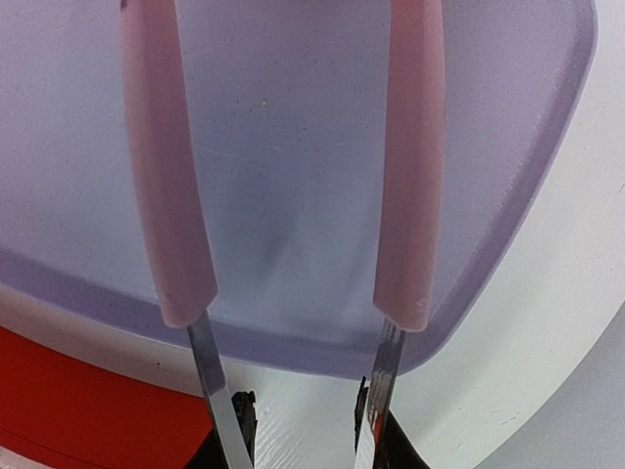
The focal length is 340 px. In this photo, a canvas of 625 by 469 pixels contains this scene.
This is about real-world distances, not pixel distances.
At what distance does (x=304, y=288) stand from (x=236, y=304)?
1.10 inches

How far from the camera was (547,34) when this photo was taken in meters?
0.101

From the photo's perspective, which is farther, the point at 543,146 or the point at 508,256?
the point at 508,256

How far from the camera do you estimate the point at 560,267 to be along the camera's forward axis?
0.167 meters

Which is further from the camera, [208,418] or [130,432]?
[208,418]

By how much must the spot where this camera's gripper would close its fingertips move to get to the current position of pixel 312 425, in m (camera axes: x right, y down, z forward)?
(0.005, 0.064, 0.090)

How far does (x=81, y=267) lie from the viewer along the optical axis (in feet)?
0.366

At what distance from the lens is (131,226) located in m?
0.109

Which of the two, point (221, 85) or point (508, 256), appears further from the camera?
point (508, 256)

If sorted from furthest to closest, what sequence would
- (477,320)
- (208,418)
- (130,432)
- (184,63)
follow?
1. (477,320)
2. (208,418)
3. (130,432)
4. (184,63)

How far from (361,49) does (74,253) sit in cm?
12.8

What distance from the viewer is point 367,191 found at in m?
0.120

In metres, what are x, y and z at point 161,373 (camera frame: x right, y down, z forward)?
(-0.070, 0.068, 0.145)

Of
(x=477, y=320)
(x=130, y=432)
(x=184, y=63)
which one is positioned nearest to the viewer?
(x=184, y=63)

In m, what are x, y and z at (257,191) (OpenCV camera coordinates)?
(-0.016, -0.015, 0.112)

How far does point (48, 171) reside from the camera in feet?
0.307

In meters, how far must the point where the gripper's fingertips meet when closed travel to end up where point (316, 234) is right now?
0.061

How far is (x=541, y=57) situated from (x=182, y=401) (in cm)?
23.4

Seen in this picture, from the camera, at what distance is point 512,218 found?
132 millimetres

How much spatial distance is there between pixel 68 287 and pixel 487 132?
18.0 cm

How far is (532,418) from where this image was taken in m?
0.270

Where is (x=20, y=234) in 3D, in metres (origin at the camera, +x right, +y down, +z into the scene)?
(-0.114, 0.000, 0.100)

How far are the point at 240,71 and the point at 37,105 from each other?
0.072 metres

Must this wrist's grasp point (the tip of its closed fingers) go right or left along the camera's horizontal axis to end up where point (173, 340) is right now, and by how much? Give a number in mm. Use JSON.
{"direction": "left", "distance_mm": 52}

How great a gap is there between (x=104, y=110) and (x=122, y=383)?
0.126 meters

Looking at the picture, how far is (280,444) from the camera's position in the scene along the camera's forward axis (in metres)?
0.188

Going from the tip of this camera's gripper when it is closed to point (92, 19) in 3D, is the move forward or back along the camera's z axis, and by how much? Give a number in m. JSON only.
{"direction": "back", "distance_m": 0.017}
